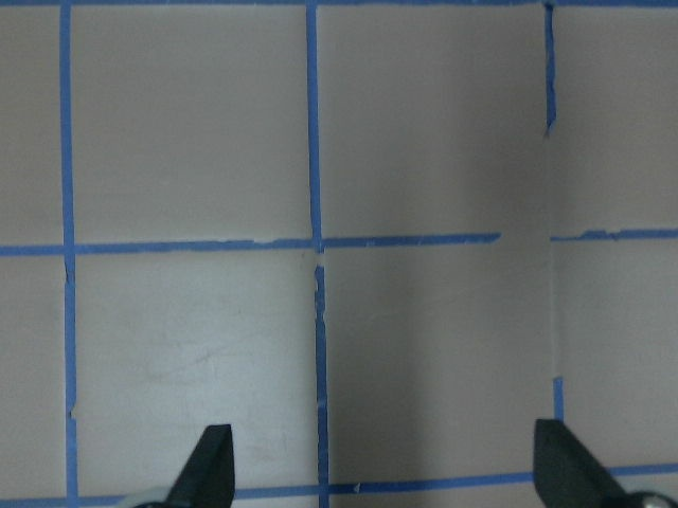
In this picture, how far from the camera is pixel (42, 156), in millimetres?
~479 millimetres
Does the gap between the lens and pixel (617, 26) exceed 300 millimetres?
yes
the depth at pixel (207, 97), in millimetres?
~488 millimetres
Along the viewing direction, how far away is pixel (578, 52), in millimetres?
~506 millimetres
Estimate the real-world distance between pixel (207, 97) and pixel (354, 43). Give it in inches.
~6.1 inches
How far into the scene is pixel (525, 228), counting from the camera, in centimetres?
~50.4 centimetres
